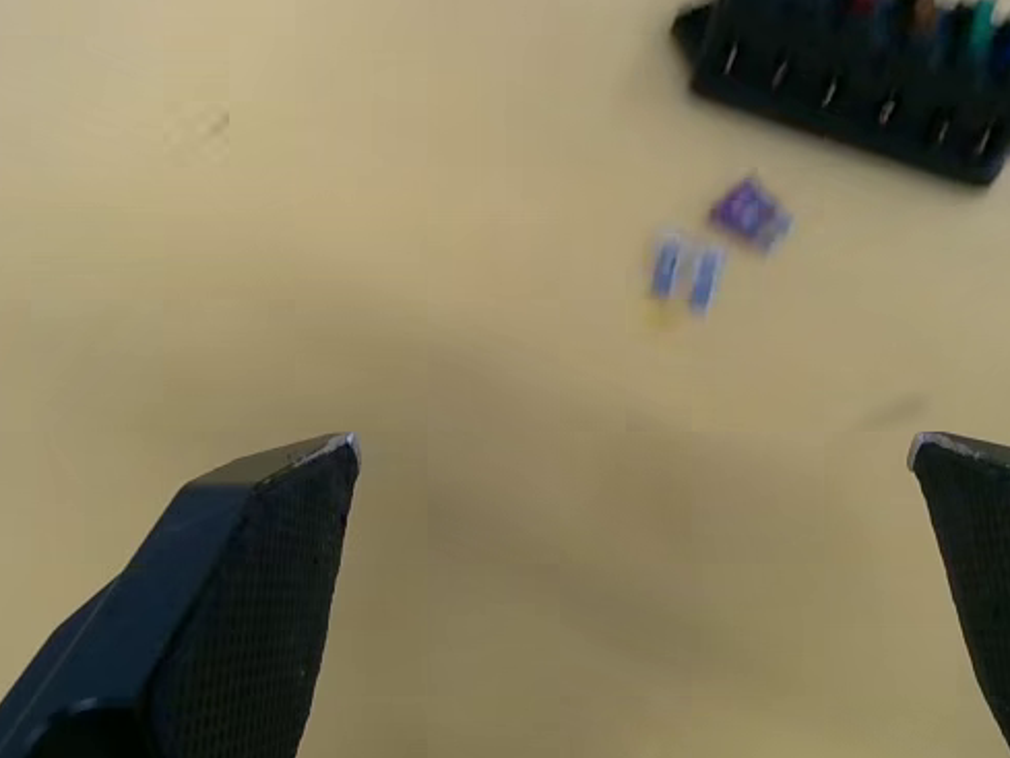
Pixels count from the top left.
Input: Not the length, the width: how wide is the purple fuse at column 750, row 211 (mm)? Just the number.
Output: 18
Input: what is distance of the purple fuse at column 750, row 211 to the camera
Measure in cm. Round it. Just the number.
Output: 22
